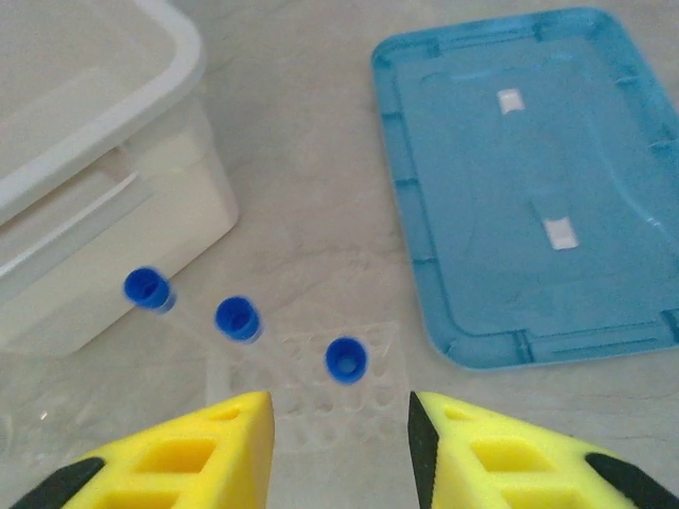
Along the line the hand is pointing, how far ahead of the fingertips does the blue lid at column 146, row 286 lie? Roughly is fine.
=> 3 in
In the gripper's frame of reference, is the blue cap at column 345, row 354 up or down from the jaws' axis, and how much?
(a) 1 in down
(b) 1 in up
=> a
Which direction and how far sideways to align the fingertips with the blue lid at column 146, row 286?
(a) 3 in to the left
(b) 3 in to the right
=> a
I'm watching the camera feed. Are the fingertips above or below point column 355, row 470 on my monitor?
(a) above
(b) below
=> a
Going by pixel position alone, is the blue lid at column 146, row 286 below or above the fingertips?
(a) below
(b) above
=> b
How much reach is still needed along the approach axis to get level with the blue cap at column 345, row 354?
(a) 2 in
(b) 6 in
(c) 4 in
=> a
